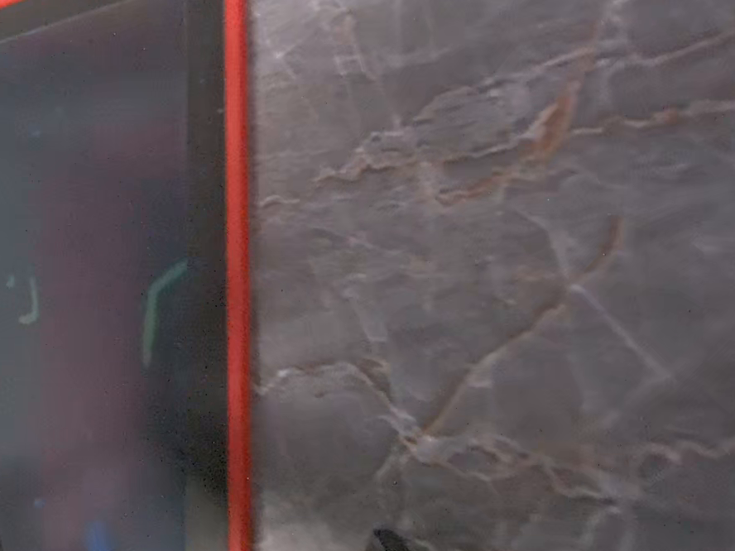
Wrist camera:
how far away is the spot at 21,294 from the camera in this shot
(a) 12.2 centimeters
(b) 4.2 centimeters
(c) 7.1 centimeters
a
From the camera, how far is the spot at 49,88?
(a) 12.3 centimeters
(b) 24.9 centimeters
a
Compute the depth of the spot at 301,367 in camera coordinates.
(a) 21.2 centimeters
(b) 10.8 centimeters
b
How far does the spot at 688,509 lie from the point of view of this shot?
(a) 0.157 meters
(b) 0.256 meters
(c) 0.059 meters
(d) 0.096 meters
d
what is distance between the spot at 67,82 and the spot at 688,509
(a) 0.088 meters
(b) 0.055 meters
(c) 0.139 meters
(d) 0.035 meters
c
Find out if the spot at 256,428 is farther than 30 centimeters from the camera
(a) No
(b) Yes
a
